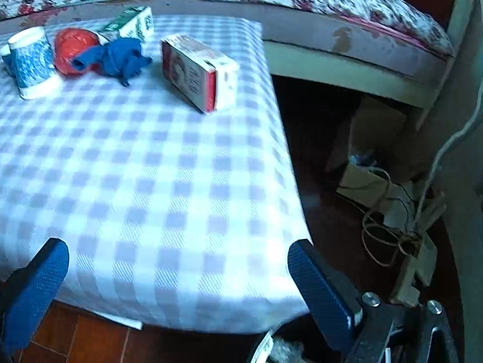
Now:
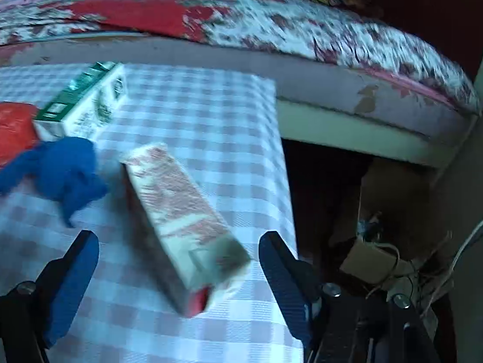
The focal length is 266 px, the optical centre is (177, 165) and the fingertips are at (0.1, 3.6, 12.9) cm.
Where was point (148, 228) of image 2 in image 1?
[179, 70]
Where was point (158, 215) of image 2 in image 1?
[186, 51]
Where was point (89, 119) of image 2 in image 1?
[133, 34]
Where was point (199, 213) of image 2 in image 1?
[208, 50]
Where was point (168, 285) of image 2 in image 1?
[192, 99]
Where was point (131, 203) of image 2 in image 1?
[166, 68]
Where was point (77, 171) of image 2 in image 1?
[133, 50]
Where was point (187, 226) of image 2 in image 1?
[202, 54]
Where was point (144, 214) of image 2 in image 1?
[176, 60]
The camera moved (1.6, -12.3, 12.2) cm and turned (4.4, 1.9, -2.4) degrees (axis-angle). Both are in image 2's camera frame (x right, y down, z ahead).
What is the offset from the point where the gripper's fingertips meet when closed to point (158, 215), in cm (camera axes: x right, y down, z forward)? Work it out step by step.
Same point in image 1: (186, 51)
Lens distortion: too large to triangulate
Depth ≈ 14.4 cm
Right of the camera = (x - centre x) · depth / focal length = (158 - 177) · 14.4 / 266 = -1.0 cm
Down from the camera = (y - centre y) · depth / focal length = (215 - 165) · 14.4 / 266 = 2.7 cm
From the fingertips = (right, down, depth) - fingertips = (-1.0, 2.7, 14.4) - (0.1, 3.6, 12.9) = (-1.1, -0.9, 1.5) cm
Between the fingers? no
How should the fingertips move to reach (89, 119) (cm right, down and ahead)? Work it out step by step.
Same point in image 1: (133, 34)
Lens distortion: too large to triangulate
Depth ≈ 24.7 cm
Right of the camera ≈ -8.6 cm
Down from the camera ≈ -4.5 cm
From the fingertips = (right, down, depth) - fingertips = (-8.6, -4.5, 24.7) - (0.1, 3.6, 12.9) = (-8.7, -8.1, 11.8) cm
Between the fingers? no
